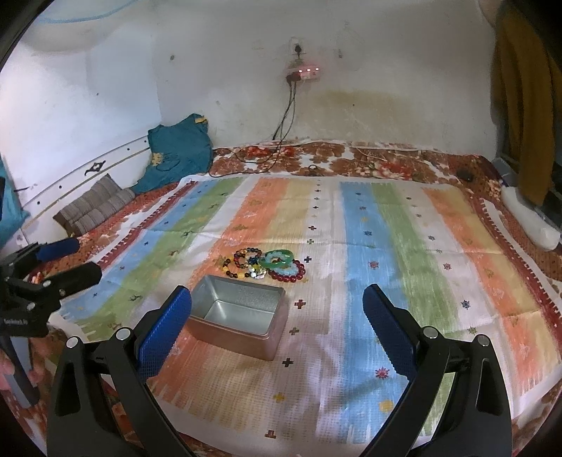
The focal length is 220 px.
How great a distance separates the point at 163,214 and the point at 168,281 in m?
0.37

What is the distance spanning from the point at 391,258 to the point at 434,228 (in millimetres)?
220

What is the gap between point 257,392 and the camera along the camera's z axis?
226 mm

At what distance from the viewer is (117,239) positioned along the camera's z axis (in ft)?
1.90

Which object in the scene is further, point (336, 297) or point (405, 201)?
point (405, 201)

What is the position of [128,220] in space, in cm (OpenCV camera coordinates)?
(-59.0, -3.6, 68.4)

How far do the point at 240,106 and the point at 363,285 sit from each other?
112.1cm

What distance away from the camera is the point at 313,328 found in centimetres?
31.4

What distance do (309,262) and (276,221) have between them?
7.40 inches

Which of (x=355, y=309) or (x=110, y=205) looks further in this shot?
(x=110, y=205)

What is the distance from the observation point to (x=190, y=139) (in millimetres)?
1114

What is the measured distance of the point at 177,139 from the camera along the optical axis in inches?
43.43

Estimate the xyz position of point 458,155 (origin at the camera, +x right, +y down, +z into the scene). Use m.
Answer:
(0.954, -0.398, 0.811)

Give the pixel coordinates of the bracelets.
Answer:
(253, 265)

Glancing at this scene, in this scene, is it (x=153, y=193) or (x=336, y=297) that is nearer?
(x=336, y=297)

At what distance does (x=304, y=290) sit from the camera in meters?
0.39

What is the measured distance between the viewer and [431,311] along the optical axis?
0.984ft

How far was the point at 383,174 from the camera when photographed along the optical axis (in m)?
0.83
